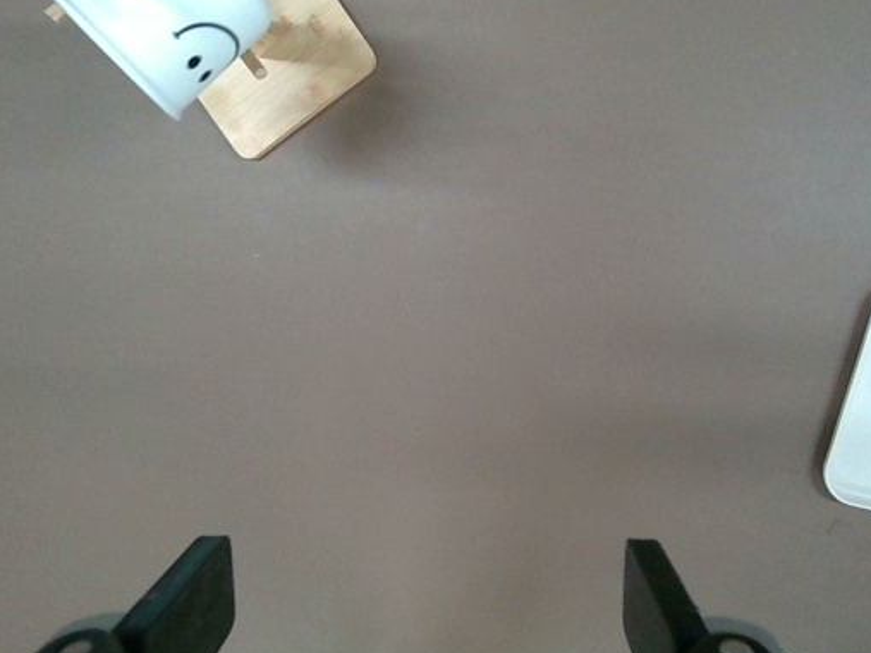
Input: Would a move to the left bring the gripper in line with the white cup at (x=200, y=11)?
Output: Yes
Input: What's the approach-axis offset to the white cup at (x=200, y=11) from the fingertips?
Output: Approximately 20.6 cm.
